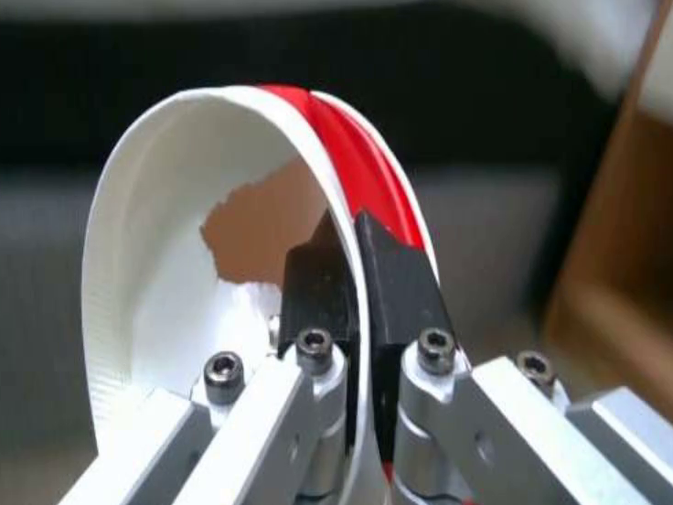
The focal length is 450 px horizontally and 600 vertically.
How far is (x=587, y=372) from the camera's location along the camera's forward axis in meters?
0.687

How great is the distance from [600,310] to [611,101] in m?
0.230

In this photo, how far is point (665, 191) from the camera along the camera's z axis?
0.672m

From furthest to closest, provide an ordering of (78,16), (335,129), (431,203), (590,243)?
1. (590,243)
2. (431,203)
3. (78,16)
4. (335,129)

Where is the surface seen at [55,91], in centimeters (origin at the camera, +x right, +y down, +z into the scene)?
(-18.8, -8.0, 28.3)

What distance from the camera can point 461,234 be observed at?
21.70 inches

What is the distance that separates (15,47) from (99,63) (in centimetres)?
4.8

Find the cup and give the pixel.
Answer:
(144, 269)

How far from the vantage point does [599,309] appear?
2.221 ft

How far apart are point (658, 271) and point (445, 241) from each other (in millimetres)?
458

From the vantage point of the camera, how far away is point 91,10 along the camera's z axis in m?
0.270

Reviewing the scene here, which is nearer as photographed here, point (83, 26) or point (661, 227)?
point (83, 26)

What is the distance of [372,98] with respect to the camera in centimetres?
40.8

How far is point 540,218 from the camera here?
65.4 cm

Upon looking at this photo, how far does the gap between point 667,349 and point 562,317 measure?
12.7 cm

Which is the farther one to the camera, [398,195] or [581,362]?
[581,362]

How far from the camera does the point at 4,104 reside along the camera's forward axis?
0.274 meters

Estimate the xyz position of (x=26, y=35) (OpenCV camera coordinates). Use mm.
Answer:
(-195, -102, 263)
